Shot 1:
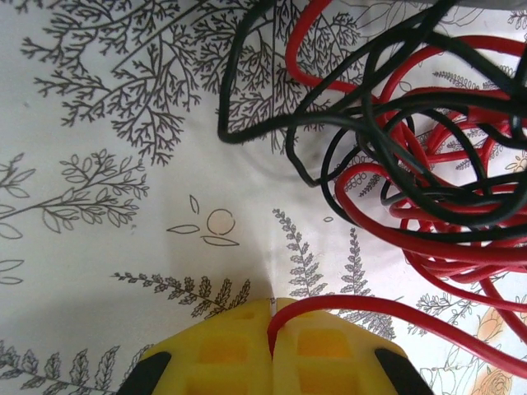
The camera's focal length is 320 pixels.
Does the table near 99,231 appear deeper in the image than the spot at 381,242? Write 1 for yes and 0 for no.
0
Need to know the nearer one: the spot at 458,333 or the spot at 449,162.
the spot at 458,333
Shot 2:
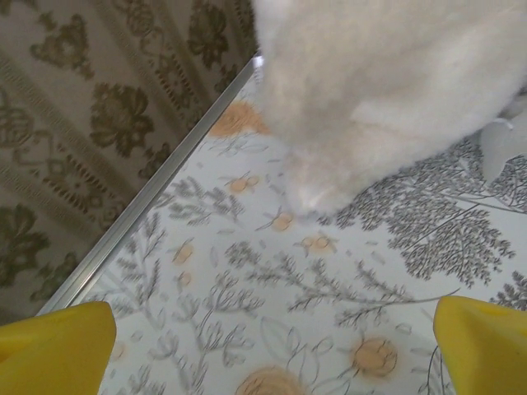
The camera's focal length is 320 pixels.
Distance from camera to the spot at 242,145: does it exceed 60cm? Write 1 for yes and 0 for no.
0
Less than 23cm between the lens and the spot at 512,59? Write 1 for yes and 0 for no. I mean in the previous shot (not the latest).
1
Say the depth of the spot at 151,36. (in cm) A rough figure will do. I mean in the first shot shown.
7cm
